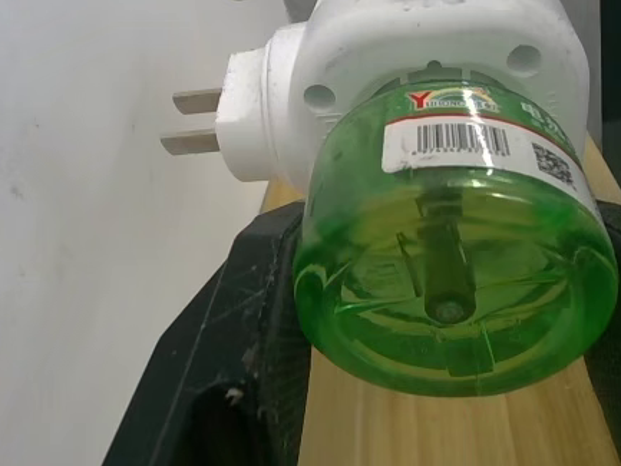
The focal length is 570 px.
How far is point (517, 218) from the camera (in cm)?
6.5
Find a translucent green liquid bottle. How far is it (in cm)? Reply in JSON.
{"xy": [456, 271], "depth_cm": 7.1}
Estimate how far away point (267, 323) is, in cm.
6.4
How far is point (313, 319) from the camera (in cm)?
7.3
